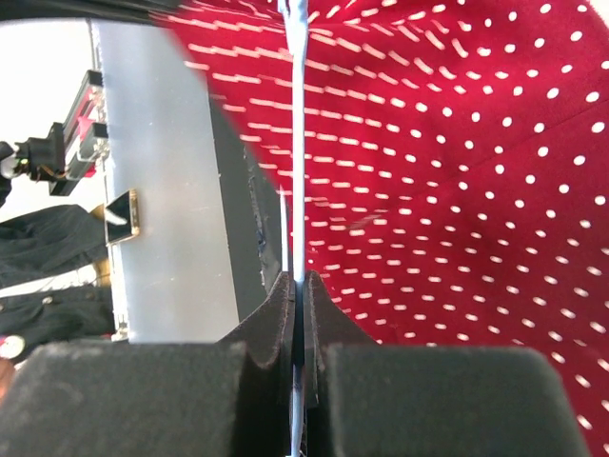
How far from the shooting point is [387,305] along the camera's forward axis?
8.96 inches

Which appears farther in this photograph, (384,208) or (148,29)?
(148,29)

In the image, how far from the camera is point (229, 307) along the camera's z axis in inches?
16.07

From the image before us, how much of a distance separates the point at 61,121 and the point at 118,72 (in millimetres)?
393

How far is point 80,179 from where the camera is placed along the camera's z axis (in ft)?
3.04

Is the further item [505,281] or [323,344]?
[505,281]

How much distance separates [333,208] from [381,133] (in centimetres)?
5.2

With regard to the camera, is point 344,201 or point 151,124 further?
point 151,124

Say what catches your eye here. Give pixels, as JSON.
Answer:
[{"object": "hanger wire", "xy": [299, 143]}]

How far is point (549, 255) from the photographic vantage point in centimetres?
17.8

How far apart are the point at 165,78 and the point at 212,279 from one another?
0.29m

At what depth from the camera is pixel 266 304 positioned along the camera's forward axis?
107 millimetres

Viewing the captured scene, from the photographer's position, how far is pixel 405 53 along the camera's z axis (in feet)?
0.64

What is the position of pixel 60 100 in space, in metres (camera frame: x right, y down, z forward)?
(-0.638, -0.345, 0.965)

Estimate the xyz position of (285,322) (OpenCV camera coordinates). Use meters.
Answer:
(-0.005, 0.022, 0.092)

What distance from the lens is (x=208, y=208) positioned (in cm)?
43.3

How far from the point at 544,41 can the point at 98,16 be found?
222 millimetres

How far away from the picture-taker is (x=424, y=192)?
0.21 m
